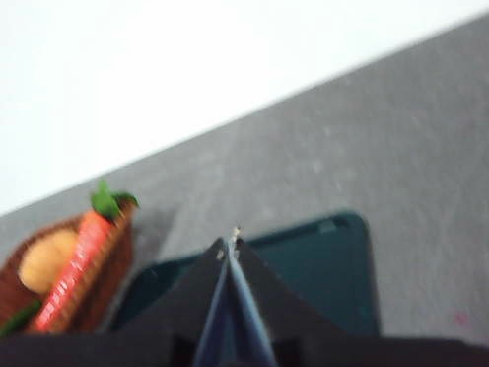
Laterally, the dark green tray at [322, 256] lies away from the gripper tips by 8.5 centimetres to the right.
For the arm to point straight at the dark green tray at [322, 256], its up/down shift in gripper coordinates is 15.2 centimetres down.
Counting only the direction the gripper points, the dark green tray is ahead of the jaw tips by 24.1 centimetres.
